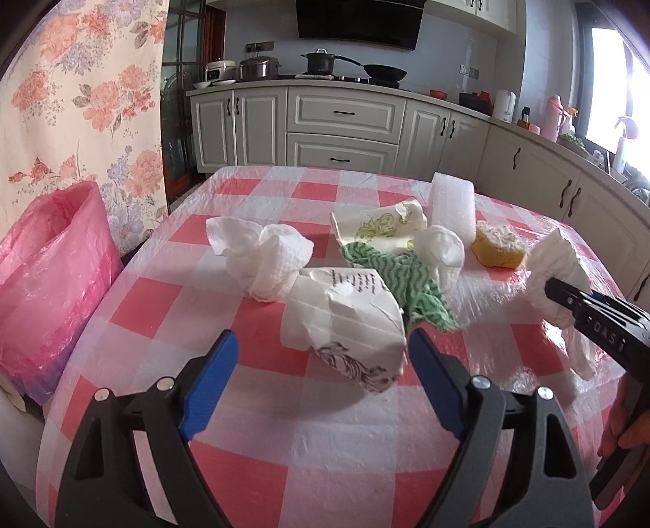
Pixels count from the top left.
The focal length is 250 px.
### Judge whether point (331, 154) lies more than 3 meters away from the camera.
no

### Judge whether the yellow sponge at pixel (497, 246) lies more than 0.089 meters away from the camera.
yes

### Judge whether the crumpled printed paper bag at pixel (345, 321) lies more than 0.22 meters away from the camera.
no

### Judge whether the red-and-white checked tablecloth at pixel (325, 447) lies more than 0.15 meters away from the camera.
no

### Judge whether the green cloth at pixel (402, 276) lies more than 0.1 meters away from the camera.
yes

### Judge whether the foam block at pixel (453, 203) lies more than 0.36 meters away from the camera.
no

